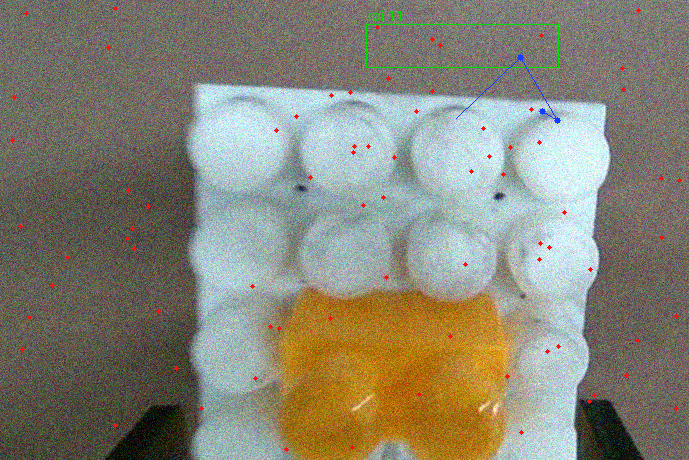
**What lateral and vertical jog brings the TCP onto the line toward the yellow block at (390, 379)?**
right by 0.2 cm, up by 1.2 cm

